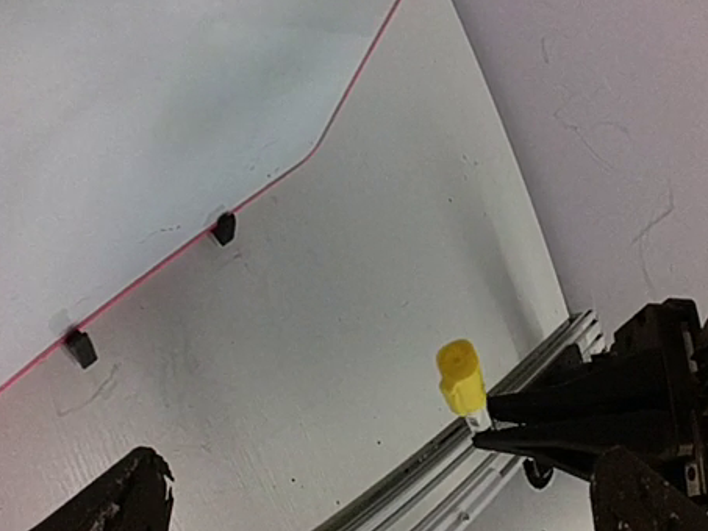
Input: If the whiteboard seen at [139, 27] were nudged toward the picture's centre line, which way would it travel, right or left?
Output: right
Input: Would the yellow cap seen at [463, 386] be cut away before the middle if you cropped the photo bit by bit from its right side?
Output: yes
